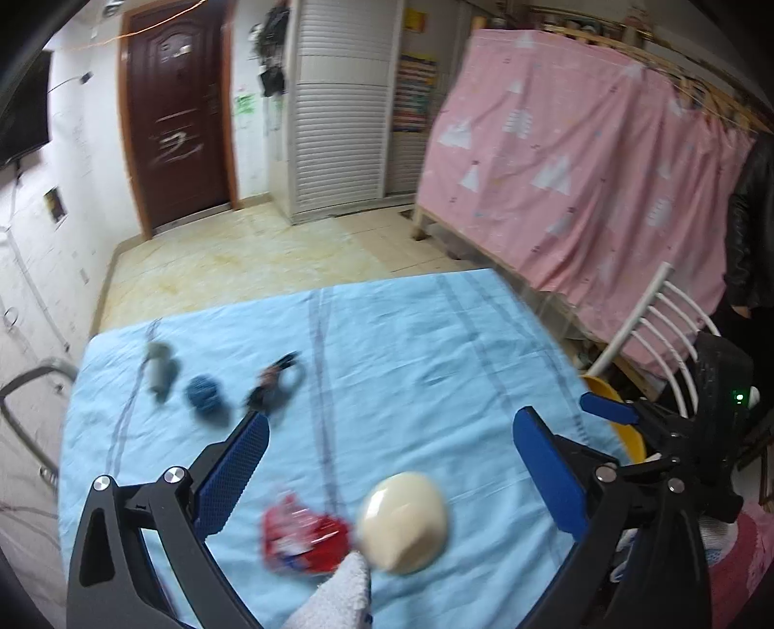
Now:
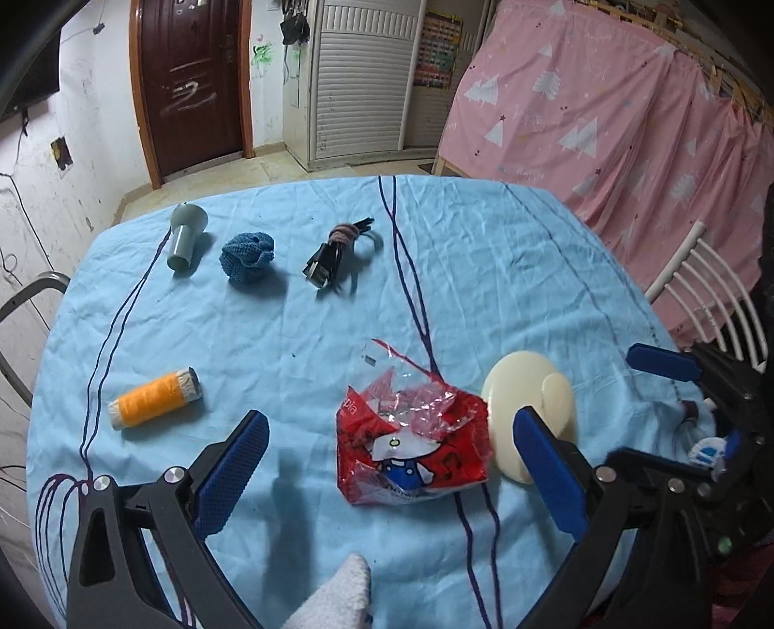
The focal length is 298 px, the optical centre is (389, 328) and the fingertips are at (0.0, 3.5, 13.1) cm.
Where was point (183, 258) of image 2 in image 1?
[158, 388]
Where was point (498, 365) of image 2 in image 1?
[379, 486]
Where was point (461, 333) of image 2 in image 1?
[357, 458]
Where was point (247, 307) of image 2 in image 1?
[207, 433]
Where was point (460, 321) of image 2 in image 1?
[357, 447]
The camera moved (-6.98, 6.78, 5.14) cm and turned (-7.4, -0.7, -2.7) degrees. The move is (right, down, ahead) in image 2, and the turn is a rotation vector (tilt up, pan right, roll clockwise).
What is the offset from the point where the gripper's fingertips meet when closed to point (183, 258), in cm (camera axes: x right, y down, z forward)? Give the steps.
In image 1: (158, 388)
Lens distortion: too large to triangulate
Depth by eye ≈ 16.7 cm
Right of the camera ≈ -14.4 cm
Down from the camera ≈ -4.9 cm
Offset = (right, down, depth) − fingertips = (-14.4, -4.9, 16.7) − (0.0, 3.5, 13.1) = (-14.4, -8.4, 3.6) cm
Would the fingertips close on that exact spot? no
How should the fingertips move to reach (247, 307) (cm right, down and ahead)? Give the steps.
In image 1: (207, 433)
Lens distortion: too large to triangulate
Depth by eye ≈ 16.5 cm
Right of the camera ≈ -8.6 cm
Down from the camera ≈ -1.3 cm
Offset = (right, down, depth) − fingertips = (-8.6, -1.3, 16.5) − (0.0, 3.5, 13.1) = (-8.6, -4.8, 3.4) cm
Would the fingertips close on that exact spot? no
